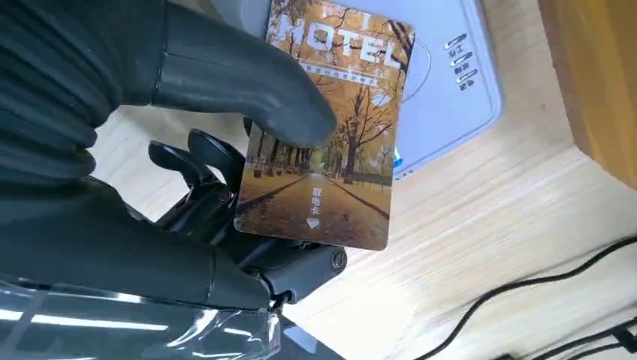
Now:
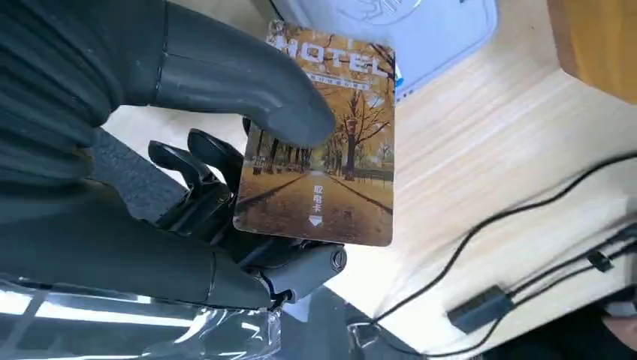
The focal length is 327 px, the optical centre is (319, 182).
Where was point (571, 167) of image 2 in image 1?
[590, 241]
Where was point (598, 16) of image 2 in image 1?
[607, 108]
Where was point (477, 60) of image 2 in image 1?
[484, 136]
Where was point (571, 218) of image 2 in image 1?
[592, 292]
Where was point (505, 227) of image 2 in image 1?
[518, 296]
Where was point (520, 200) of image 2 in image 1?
[533, 270]
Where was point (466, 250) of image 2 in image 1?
[474, 317]
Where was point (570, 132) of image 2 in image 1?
[588, 207]
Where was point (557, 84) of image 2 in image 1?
[570, 161]
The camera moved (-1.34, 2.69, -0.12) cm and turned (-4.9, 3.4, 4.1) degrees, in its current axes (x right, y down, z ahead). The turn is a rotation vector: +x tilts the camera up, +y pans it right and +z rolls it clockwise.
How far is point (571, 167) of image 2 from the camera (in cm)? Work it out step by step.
Same point in image 1: (590, 241)
Lens distortion: small
Corrected for the turn = (590, 241) rotated by (4.9, -3.4, -4.1) degrees = (559, 193)
Parallax in y = 193 - 167 = 26 px
Pixels from centre = 193 - 182 = 11 px
Depth = (focal length * move down - pixels from centre * move ahead) / parallax = (327 * 2.69 - 11 * (-0.12)) / 26 = (879.63 - (-1.32)) / 26 = 880.95 / 26 = 33.9 cm
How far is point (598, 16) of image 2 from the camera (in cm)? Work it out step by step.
Same point in image 1: (607, 108)
Lens distortion: small
Corrected for the turn = (607, 108) rotated by (4.9, -3.4, -4.1) degrees = (574, 63)
Parallax in y = 63 - 16 = 47 px
Pixels from centre = 63 - 182 = -119 px
Depth = (focal length * move down - pixels from centre * move ahead) / parallax = (327 * 2.69 - (-119) * (-0.12)) / 47 = (879.63 - 14.28) / 47 = 865.35 / 47 = 18.4 cm
